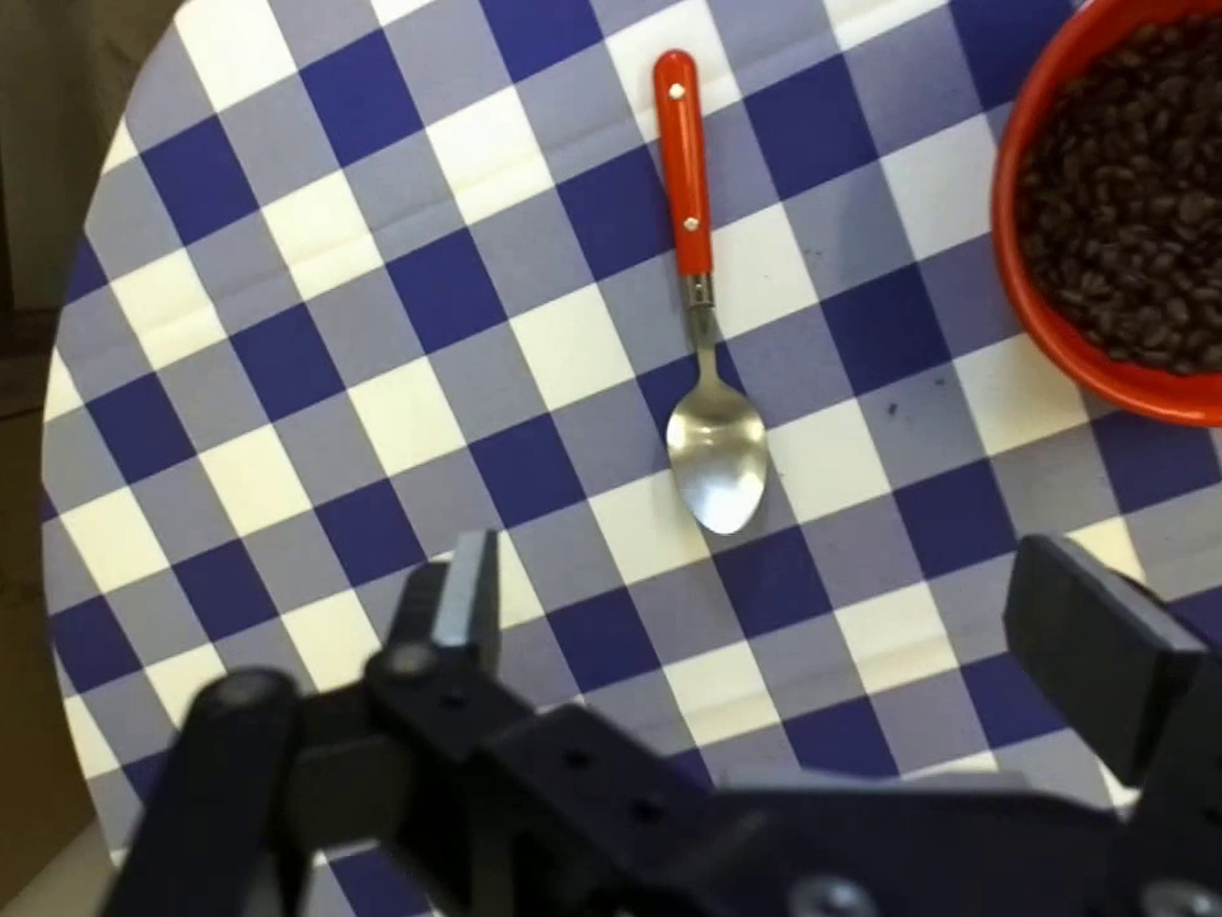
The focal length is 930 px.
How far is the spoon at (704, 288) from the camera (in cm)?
37.7
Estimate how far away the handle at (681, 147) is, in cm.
35.5
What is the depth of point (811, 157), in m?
0.371
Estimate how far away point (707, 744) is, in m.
0.437
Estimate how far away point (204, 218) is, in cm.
41.3
